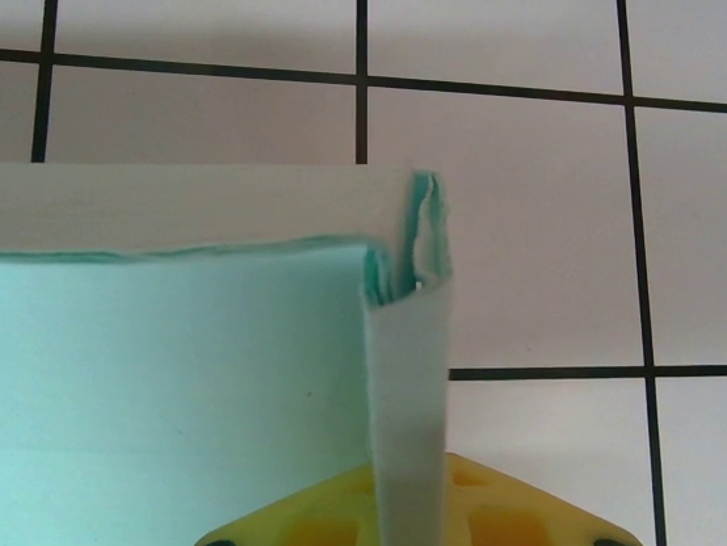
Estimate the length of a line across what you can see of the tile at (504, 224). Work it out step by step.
Real span: about 9.5 cm
Opposite edges: (502, 98), (507, 365)
Span in pixels = sqrt((507 - 502)^2 + (365 - 98)^2) = 267 px
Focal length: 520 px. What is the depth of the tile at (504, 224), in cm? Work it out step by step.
Distance from the camera = focal length * real span / span in pixels = 520 * 9.5 / 267 = 18.5 cm
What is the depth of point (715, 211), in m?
0.19
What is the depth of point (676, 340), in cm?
18.2
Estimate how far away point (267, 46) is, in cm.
17.4
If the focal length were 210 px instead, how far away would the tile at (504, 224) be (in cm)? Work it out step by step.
Distance from the camera = focal length * real span / span in pixels = 210 * 9.5 / 267 = 7.5 cm
